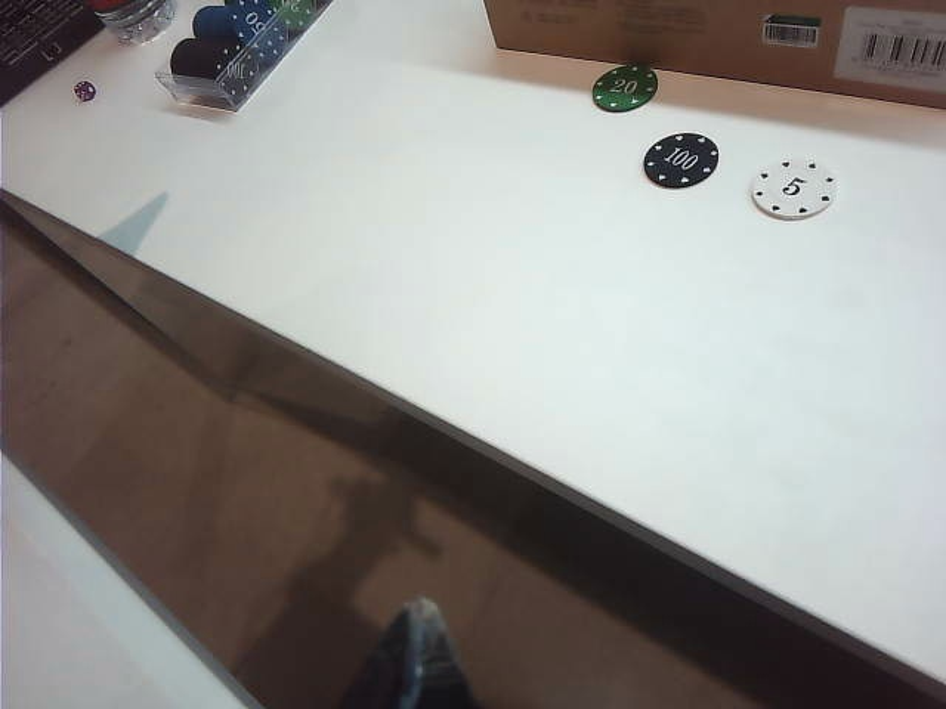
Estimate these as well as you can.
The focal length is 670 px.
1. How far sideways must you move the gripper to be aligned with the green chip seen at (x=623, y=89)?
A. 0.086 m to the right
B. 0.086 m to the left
A.
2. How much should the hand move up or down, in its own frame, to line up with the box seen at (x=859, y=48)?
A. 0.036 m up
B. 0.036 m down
A.
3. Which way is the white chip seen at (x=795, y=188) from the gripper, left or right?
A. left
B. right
B.
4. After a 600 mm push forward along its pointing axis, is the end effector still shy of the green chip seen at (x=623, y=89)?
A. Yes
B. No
B.
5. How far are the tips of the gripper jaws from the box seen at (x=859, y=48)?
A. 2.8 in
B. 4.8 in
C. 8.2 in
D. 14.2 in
D.
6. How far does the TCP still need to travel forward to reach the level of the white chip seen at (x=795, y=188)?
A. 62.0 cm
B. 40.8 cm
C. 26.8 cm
C.
